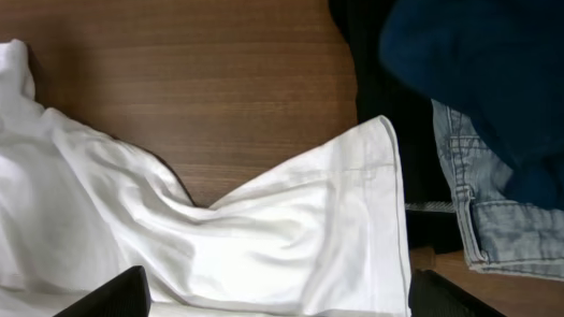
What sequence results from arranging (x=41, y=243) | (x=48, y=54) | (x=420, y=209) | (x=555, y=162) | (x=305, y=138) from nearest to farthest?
1. (x=555, y=162)
2. (x=420, y=209)
3. (x=305, y=138)
4. (x=41, y=243)
5. (x=48, y=54)

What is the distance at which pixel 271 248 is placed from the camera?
12.52 inches

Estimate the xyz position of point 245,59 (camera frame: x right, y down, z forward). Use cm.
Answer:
(-3.8, -10.3, 36.3)

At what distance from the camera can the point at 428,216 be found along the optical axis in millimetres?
274

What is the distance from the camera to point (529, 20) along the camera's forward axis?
0.21m

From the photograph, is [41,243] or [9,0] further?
[9,0]

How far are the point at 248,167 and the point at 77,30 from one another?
0.28 meters

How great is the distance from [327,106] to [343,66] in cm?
4.4

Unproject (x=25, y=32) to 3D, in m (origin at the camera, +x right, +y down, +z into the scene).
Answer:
(-0.322, -0.158, 0.437)

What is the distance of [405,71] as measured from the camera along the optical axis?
26.0cm

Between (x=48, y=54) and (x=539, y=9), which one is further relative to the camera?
(x=48, y=54)

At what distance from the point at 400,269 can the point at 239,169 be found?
0.17 m

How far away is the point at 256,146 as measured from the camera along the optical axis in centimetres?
34.1

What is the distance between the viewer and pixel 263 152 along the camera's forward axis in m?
0.34

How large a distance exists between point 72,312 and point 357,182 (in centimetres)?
23.7

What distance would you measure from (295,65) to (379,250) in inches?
7.62

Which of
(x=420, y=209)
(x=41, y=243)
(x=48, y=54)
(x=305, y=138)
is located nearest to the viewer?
(x=420, y=209)

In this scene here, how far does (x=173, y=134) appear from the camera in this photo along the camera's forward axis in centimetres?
36.3

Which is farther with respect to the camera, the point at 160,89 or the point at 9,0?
the point at 9,0

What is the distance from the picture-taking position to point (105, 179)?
0.37 m

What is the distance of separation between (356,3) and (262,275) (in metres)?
0.26

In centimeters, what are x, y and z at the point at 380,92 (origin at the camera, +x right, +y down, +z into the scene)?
(8.3, -5.5, 29.1)

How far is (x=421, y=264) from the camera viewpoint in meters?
0.29
